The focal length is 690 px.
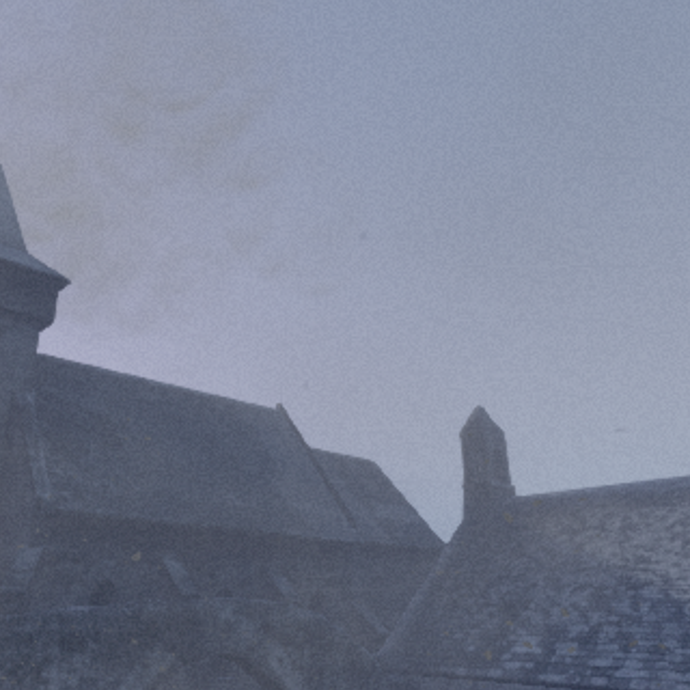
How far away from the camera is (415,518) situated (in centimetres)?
3228

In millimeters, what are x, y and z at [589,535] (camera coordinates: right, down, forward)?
(8135, 6687, 25127)

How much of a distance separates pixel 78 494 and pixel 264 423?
38.1 feet

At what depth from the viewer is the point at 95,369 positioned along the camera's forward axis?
2499 cm

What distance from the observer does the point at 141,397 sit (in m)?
25.4

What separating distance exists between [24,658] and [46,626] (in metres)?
0.73

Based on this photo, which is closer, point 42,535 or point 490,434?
point 42,535

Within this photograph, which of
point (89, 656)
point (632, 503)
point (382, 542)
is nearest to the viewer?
point (89, 656)

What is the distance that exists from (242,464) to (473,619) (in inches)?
380

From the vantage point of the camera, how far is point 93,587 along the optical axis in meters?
18.4

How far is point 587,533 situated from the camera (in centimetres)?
2528

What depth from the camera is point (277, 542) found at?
2397 centimetres

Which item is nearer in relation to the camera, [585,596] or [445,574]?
[585,596]

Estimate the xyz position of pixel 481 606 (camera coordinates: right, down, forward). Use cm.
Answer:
(446, 907, 2432)

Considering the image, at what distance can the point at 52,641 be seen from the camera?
44.1ft

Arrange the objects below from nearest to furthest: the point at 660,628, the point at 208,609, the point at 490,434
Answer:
the point at 208,609 → the point at 660,628 → the point at 490,434

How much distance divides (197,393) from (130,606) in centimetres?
1392

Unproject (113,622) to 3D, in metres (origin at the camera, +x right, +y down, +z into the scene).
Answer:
(-5.18, 6.20, 14.48)

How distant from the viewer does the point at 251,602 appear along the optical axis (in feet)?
56.3

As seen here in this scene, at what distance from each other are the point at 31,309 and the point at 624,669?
2046 cm

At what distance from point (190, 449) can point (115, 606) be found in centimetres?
1003

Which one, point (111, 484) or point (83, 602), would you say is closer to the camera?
point (83, 602)

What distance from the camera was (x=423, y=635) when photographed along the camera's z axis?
24.4 metres
